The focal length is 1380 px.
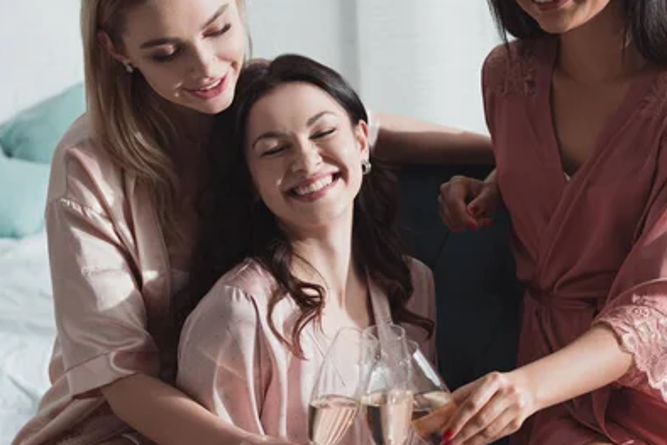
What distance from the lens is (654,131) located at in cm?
200

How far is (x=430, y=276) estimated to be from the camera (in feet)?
7.38

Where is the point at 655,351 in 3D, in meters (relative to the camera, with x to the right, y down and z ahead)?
(0.45, 0.18, 1.90)

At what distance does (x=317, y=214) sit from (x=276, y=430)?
0.32 metres

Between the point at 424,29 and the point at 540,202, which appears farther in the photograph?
the point at 424,29

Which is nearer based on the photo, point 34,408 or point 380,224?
point 380,224

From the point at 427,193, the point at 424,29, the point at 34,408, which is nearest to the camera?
the point at 427,193

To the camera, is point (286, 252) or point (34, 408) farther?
point (34, 408)

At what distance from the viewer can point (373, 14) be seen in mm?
5198

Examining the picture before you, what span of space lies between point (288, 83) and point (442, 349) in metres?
0.52

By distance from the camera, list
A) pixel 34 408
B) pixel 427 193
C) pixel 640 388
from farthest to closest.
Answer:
pixel 34 408 → pixel 427 193 → pixel 640 388

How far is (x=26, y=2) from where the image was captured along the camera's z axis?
18.4 feet

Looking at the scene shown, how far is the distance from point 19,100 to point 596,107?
3912 mm

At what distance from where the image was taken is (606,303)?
2.00 meters

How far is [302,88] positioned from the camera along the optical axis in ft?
6.78

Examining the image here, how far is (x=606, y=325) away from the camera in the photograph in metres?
1.91

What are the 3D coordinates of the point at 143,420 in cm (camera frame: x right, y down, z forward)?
(-27, 28, 195)

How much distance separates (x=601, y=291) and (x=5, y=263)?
2.64 metres

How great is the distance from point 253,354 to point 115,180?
37 cm

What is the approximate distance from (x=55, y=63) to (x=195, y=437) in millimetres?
4010

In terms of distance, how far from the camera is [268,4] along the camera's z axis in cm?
544

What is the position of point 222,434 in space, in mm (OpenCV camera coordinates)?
(-148, 282, 1834)

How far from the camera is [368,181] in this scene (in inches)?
88.7
